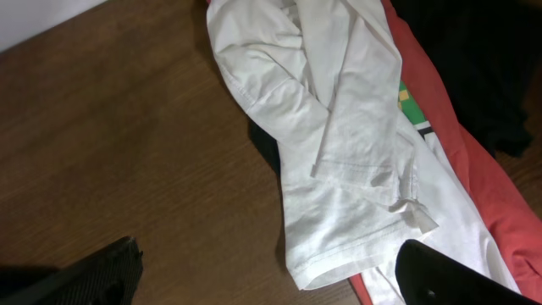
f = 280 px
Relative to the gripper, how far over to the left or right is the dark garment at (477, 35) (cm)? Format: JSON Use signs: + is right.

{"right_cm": 23.1}

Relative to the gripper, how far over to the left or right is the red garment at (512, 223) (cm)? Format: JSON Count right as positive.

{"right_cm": 23.6}

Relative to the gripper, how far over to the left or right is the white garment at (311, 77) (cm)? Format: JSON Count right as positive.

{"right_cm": 4.1}

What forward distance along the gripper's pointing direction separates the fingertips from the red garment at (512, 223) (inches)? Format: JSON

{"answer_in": 5.6}

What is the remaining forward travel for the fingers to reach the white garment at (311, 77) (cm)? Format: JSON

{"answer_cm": 20.7}

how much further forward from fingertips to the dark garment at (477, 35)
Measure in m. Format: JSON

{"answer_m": 0.259}

